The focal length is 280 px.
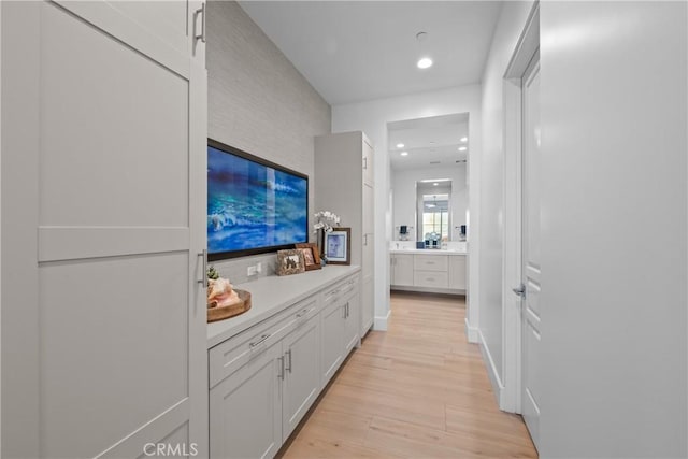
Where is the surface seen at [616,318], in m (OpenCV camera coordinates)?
(0.66, 0.22, 0.68)

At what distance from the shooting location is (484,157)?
9.02 ft

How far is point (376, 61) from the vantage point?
2.67 m

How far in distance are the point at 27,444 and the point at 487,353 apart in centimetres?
276

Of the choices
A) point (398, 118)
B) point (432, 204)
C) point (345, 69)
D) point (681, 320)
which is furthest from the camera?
point (432, 204)

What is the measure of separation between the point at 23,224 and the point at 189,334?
50 cm

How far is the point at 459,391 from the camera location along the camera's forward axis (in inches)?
84.1

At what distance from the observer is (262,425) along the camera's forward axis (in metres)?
1.29

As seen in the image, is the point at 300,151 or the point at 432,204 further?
the point at 432,204

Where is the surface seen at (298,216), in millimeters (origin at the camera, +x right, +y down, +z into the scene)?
(-443, -125, 2730)

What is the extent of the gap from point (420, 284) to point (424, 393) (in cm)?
297

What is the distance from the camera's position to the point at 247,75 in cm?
209

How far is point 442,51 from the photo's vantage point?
250 cm

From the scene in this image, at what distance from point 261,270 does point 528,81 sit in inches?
86.7

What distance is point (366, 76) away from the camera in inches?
115

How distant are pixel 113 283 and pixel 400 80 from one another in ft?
10.2

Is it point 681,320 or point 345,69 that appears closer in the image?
point 681,320

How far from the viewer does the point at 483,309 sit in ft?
9.27

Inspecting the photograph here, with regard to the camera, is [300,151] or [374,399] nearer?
[374,399]

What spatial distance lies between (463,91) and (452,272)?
2830 mm

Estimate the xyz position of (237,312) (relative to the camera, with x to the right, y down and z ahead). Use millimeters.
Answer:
(-463, 358, 1219)

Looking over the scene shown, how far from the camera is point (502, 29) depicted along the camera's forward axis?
6.48 feet

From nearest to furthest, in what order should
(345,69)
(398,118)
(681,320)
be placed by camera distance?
1. (681,320)
2. (345,69)
3. (398,118)
